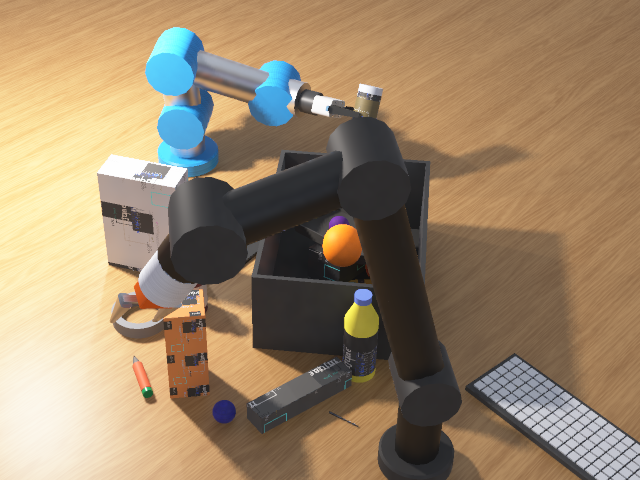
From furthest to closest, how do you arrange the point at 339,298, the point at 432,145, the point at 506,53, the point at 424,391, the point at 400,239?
1. the point at 506,53
2. the point at 432,145
3. the point at 339,298
4. the point at 424,391
5. the point at 400,239

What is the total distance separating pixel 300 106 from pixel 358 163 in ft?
3.434

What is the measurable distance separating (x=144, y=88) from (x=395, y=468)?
1.338 meters

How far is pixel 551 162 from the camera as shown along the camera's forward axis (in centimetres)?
251.1

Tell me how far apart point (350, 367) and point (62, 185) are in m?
0.841

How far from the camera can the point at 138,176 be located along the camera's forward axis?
6.703 ft

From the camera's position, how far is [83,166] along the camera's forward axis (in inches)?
96.67

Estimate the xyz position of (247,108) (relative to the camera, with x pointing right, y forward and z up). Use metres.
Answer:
(-0.175, 2.663, 0.318)

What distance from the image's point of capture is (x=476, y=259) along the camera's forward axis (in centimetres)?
223.1

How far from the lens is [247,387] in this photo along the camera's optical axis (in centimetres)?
193.7

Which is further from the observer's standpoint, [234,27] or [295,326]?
[234,27]

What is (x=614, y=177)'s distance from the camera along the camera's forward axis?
247.0 cm

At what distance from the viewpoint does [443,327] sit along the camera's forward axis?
6.792ft

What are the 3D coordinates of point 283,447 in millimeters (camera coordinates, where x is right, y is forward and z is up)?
(-61, 1832, -345)

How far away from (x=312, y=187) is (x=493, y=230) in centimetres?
100.1

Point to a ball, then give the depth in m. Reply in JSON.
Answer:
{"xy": [224, 411], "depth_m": 1.845}

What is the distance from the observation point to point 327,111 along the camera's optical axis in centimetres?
235.0

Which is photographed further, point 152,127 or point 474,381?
point 152,127

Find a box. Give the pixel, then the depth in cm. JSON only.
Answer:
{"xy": [136, 208], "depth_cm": 207.7}
